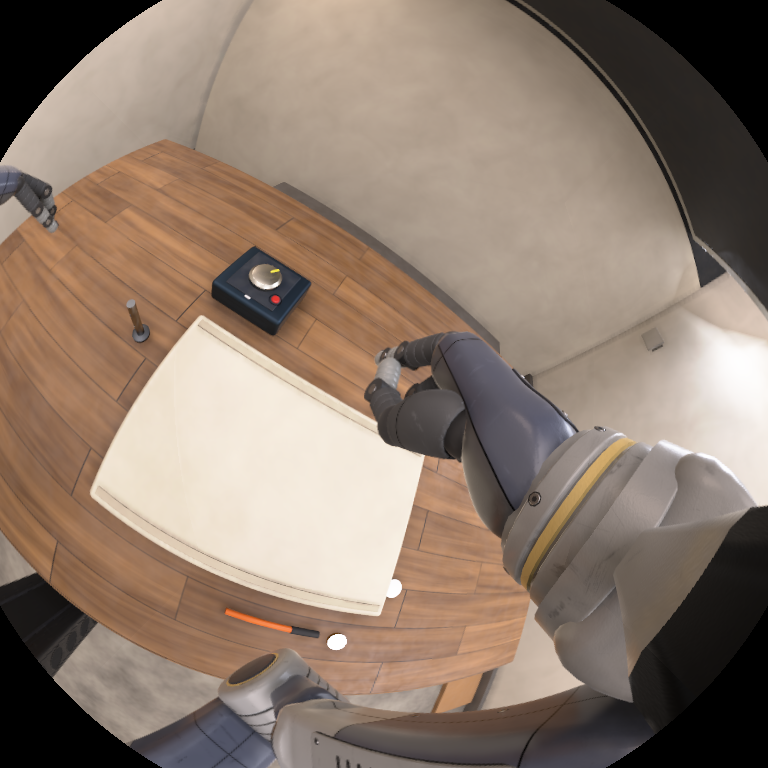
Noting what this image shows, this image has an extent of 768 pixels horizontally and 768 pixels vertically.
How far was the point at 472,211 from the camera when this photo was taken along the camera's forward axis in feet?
4.809

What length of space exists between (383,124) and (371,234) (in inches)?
34.02

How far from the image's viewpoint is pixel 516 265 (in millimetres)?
1674

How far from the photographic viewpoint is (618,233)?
1126mm

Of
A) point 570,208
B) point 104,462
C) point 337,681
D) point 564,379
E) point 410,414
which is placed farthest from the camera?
point 564,379

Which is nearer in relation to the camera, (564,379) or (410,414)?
(410,414)

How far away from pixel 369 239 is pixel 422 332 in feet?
4.331

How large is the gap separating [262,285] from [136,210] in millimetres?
471

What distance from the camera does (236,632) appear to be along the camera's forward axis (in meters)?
0.241

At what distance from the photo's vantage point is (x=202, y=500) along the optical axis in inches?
11.50

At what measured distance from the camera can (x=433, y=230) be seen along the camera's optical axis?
166.9cm

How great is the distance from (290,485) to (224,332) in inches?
10.95

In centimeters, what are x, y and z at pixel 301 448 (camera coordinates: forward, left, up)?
(40.8, 13.3, -10.4)

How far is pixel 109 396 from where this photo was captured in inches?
10.43

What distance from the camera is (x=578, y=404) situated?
186.3 centimetres

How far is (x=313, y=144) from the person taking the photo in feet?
4.202

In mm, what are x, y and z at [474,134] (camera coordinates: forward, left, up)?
(1030, -538, 1484)

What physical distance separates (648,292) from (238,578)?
275.5cm

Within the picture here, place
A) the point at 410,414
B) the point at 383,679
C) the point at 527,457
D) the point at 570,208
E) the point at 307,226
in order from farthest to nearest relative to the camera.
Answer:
the point at 570,208, the point at 307,226, the point at 383,679, the point at 410,414, the point at 527,457

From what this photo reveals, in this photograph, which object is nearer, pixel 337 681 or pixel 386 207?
pixel 337 681

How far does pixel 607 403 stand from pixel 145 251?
264.4 cm

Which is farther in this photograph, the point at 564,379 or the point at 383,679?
the point at 564,379

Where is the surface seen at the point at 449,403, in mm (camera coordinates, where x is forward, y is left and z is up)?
(99, -25, -7)
